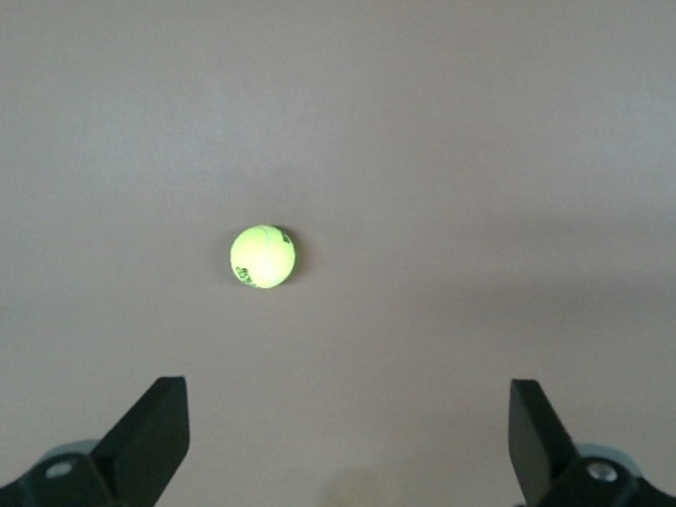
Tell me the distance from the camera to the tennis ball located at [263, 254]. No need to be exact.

Approx. 22 in

